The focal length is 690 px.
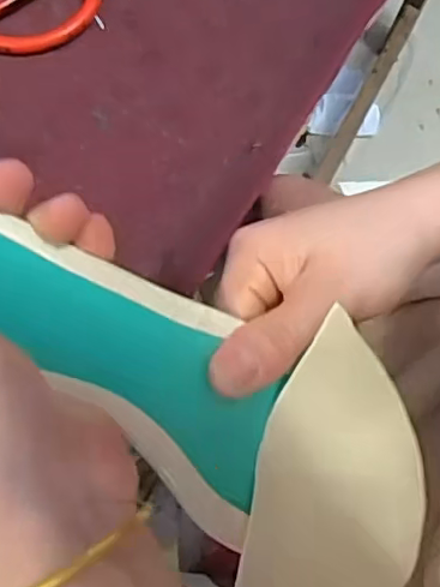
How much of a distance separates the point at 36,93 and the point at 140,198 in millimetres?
99

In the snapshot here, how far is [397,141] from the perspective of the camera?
122.7 centimetres

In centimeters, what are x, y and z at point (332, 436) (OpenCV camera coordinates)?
(4.3, 5.5, 28.0)

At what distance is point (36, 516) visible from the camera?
0.603 ft

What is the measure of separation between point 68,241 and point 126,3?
10.07 inches

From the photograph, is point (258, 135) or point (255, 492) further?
point (258, 135)

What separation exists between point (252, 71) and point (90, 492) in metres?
0.29

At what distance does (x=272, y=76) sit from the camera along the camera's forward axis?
41.4cm

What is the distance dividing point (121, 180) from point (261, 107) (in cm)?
9.8

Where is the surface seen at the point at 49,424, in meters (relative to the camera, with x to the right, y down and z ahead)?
(-0.049, 0.037, 0.198)

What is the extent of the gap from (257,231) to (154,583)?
0.14 metres

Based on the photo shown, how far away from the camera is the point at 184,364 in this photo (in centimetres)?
26.2

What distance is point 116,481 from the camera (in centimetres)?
21.0

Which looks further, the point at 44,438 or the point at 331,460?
the point at 331,460

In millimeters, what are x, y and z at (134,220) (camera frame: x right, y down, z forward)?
(-46, -40, 366)

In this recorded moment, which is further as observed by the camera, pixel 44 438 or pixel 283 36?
pixel 283 36

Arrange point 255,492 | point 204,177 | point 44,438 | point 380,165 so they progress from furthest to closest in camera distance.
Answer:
point 380,165 > point 204,177 > point 255,492 > point 44,438

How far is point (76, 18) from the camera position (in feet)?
1.31

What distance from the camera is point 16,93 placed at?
39.4 centimetres

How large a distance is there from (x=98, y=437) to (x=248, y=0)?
327mm

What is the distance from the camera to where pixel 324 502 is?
0.901ft

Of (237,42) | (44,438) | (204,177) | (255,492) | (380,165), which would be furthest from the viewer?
(380,165)

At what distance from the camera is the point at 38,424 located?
194 mm
